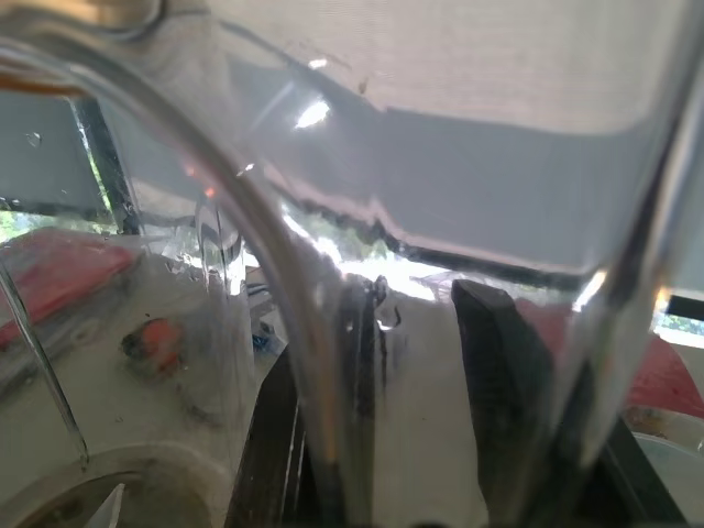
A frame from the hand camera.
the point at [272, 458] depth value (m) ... 0.060
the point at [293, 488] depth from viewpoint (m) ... 0.057
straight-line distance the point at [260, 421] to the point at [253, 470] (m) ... 0.008
